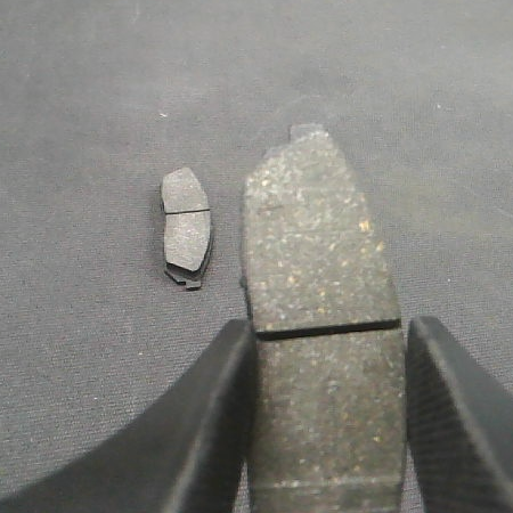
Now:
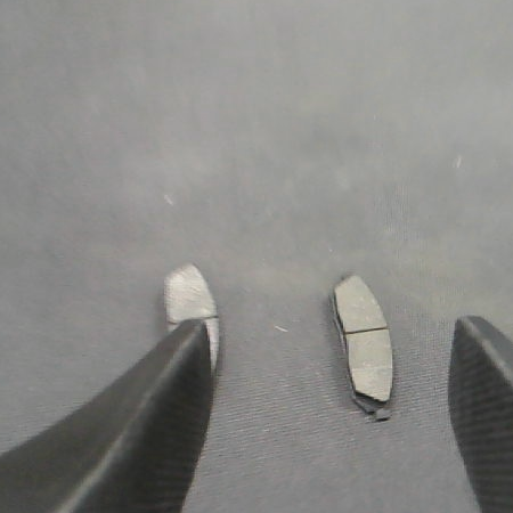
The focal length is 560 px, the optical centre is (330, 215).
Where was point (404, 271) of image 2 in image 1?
[386, 190]
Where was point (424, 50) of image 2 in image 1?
[408, 13]
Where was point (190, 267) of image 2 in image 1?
[187, 170]
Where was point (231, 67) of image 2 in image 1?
[225, 11]
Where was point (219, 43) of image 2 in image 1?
out of view
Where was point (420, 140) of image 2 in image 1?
[403, 85]
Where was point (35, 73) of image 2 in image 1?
[33, 0]
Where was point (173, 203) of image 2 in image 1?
[167, 118]
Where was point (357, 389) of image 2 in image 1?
hidden
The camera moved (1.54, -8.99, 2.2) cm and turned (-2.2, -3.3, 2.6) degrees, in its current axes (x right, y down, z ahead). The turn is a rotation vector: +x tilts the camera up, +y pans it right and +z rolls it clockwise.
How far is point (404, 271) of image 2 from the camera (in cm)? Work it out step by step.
In image 1: (386, 190)
Lens distortion: small
With the camera's turn undone = (386, 190) rotated by (2.2, 3.3, -2.6) degrees = (417, 165)
Shift in y = 165 − 271 = -106 px
Pixels from centre = 165 − 215 = -50 px
Depth = (focal length × move down − pixels from centre × move ahead) / shift = (560 × (-8.99) − (-50) × 2.2) / (-106) = (-5034.4 − (-110)) / (-106) = -4924.4 / (-106) = 46.5 cm
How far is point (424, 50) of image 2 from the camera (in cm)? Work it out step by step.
In image 1: (408, 13)
Lens distortion: small
With the camera's turn undone = (408, 13) rotated by (2.2, 3.3, -2.6) degrees = (433, -18)
Shift in y = -18 − 50 = -68 px
Pixels from centre = -18 − 215 = -233 px
Depth = (focal length × move down − pixels from centre × move ahead) / shift = (560 × (-8.99) − (-233) × 2.2) / (-68) = (-5034.4 − (-512.6)) / (-68) = -4521.8 / (-68) = 66.5 cm
